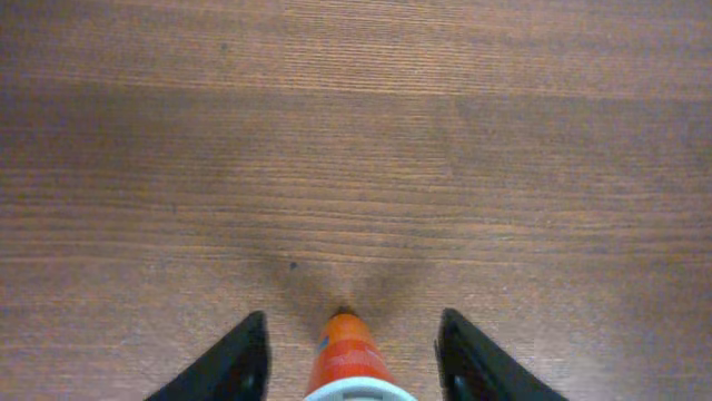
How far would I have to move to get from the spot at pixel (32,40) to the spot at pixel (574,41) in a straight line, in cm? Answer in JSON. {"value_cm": 35.4}
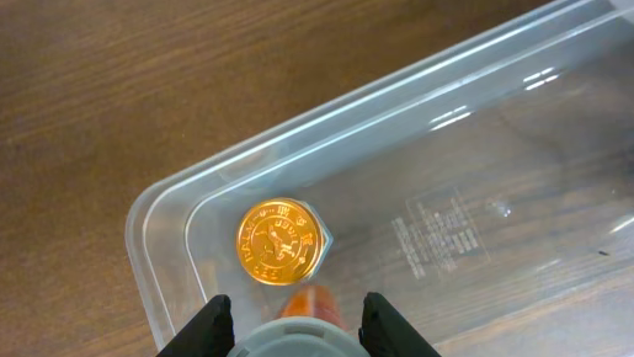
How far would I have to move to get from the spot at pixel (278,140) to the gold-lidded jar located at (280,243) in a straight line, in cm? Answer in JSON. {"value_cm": 5.6}
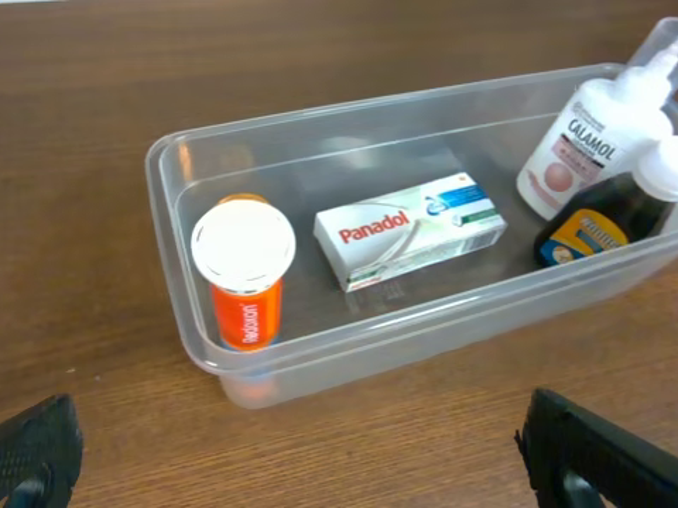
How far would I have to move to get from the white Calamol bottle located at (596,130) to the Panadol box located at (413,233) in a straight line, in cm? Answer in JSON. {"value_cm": 13.2}
